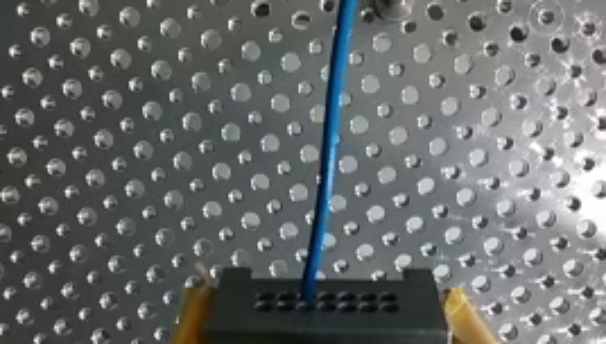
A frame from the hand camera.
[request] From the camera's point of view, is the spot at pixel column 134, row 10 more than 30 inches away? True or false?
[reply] false
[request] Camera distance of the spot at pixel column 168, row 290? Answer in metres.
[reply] That's 0.347 metres.
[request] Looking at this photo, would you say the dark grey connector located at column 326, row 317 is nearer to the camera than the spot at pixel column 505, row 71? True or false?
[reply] true
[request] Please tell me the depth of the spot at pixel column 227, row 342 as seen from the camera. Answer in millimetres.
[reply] 116 millimetres, roughly.
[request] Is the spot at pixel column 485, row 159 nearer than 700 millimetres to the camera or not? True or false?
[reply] true
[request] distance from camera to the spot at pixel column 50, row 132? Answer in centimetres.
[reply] Looks like 34.2 centimetres.
